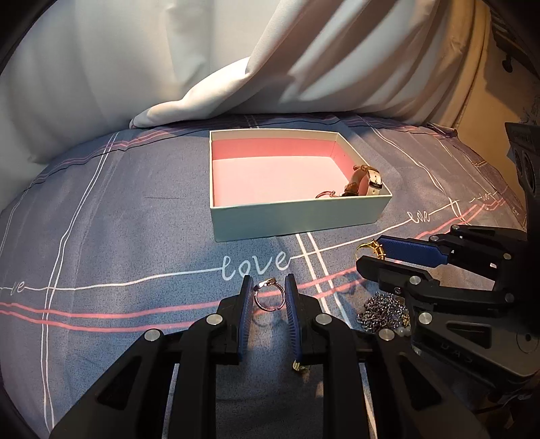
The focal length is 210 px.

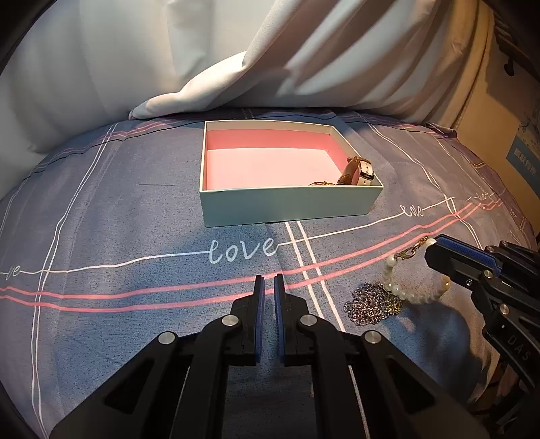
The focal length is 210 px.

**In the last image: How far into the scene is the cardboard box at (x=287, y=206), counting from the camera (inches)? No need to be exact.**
8 in.

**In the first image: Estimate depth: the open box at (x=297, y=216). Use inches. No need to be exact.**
That's 8 in.

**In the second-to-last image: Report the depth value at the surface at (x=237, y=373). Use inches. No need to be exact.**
The depth is 5 in.

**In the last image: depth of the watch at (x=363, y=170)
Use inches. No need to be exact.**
8 in.

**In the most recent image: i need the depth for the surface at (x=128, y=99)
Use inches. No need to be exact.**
Estimated at 12 in.

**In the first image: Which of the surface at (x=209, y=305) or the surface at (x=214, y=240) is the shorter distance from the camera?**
The surface at (x=209, y=305) is closer.

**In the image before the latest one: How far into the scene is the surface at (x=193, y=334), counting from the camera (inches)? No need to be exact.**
That's 3 in.

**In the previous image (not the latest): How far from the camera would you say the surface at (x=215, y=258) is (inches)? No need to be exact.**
It's roughly 7 in from the lens.

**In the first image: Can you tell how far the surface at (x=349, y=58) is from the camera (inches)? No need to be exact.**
Estimated at 11 in.

